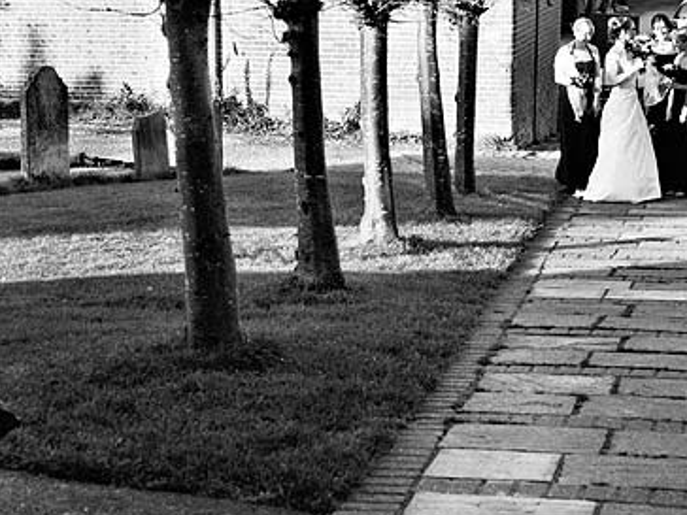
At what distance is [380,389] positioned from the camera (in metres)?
8.30

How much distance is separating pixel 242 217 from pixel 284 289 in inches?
155

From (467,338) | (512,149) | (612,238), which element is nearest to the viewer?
(467,338)

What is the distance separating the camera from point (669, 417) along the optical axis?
8.09 m

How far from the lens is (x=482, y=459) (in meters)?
7.34

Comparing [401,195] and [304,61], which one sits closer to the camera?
[304,61]

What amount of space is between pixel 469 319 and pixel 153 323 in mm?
2222

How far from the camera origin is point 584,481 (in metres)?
6.97

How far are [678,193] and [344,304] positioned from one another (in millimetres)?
8054

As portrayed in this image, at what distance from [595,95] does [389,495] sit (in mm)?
11133

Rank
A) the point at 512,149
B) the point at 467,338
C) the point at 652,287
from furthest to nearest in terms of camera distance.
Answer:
the point at 512,149
the point at 652,287
the point at 467,338

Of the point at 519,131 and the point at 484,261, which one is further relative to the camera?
the point at 519,131

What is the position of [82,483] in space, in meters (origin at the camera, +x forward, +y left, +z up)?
(6.68, 1.19, -1.03)

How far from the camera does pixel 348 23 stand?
76.5 feet

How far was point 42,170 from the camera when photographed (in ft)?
55.5

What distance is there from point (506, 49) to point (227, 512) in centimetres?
1713

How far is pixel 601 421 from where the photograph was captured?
8.01 meters

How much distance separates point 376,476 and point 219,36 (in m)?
16.5

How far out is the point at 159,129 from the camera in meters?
18.0

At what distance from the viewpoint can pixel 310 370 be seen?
337 inches

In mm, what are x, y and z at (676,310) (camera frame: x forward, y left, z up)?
(10968, -2411, -375)

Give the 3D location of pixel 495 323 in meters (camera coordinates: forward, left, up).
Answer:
(10.48, -1.06, -0.46)

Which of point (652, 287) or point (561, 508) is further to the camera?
point (652, 287)
